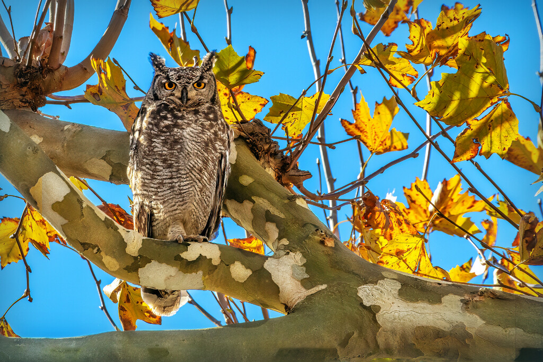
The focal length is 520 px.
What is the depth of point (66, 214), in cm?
73.3
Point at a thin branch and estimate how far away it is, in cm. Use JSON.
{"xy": [102, 296], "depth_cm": 114.8}
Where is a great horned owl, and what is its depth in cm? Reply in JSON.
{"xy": [178, 162], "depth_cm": 95.3}
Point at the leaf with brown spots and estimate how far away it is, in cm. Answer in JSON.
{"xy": [445, 204], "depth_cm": 104.0}
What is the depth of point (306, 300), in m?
0.764
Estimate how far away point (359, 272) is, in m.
0.795
